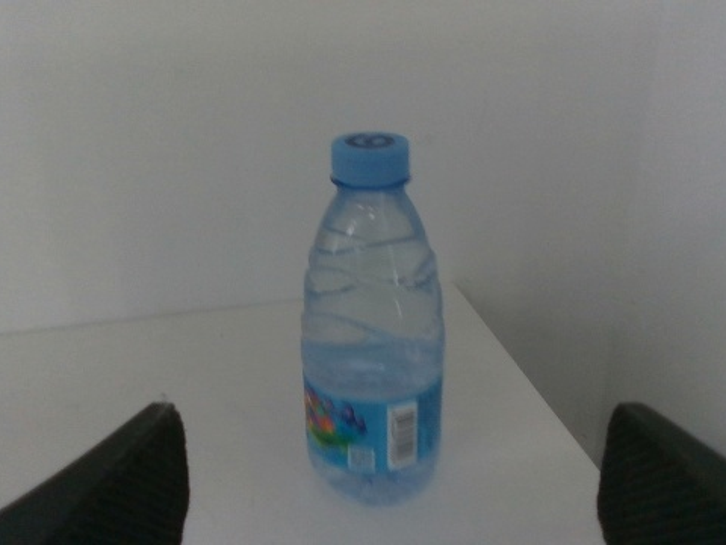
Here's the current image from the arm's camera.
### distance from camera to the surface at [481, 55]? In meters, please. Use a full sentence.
The camera is separated from the surface at [481, 55] by 0.445 metres.

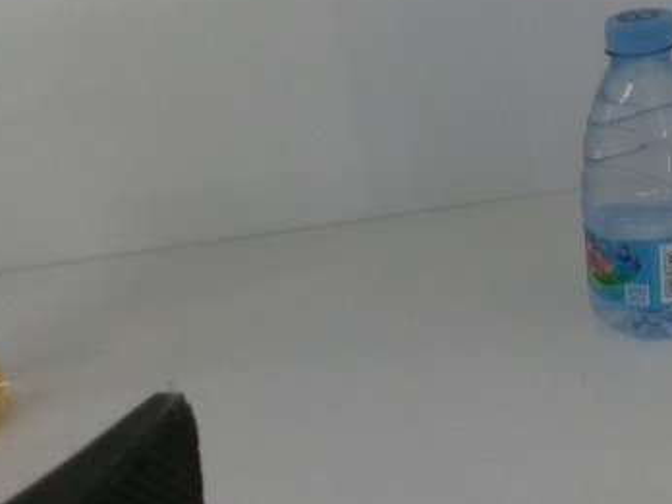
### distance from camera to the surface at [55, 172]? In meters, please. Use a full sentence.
The camera is separated from the surface at [55, 172] by 0.658 metres.

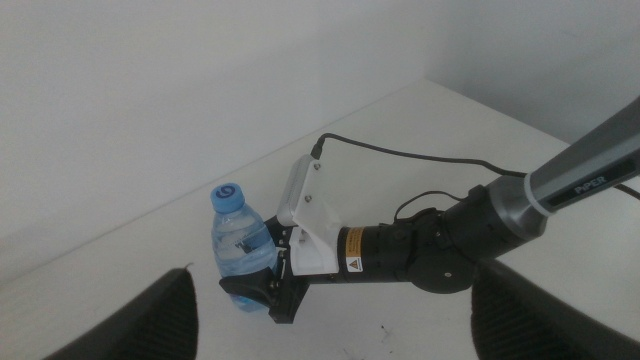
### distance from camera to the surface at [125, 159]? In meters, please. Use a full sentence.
The camera is separated from the surface at [125, 159] by 0.622 metres.

